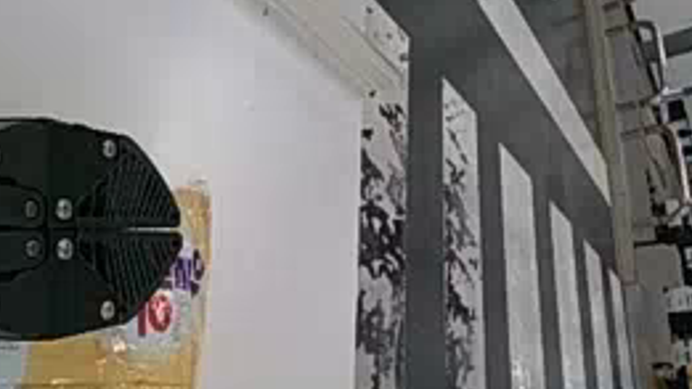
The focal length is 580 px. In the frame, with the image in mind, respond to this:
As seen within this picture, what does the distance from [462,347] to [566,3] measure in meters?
4.784

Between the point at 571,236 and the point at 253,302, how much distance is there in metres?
4.328

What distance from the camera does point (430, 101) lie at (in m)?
2.622

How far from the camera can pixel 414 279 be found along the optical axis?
2169mm

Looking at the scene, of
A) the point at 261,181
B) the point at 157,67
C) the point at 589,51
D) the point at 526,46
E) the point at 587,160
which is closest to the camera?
the point at 157,67

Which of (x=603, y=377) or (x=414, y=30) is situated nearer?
(x=414, y=30)

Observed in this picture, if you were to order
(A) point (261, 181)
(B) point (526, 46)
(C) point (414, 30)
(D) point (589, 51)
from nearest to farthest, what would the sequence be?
(A) point (261, 181) → (C) point (414, 30) → (B) point (526, 46) → (D) point (589, 51)

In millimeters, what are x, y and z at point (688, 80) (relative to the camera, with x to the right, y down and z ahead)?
(7036, -2343, 11749)

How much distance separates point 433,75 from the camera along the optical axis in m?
2.701

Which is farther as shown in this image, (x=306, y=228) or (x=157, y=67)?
(x=306, y=228)

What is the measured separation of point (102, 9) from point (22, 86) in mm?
76

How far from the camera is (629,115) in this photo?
21.804ft

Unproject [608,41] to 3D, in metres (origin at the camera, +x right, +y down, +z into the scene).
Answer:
(3.167, -1.852, 6.951)

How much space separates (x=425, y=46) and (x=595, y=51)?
15.987ft

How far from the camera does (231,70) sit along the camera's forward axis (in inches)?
16.71

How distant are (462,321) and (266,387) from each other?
2.171 m

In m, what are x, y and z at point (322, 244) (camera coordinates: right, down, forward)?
(-0.019, 0.042, 0.471)

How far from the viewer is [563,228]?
4.169m

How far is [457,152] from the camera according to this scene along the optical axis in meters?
2.748

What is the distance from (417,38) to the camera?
262.5 cm

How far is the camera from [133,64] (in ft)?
1.161

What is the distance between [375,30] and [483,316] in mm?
1365

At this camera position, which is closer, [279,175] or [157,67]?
[157,67]
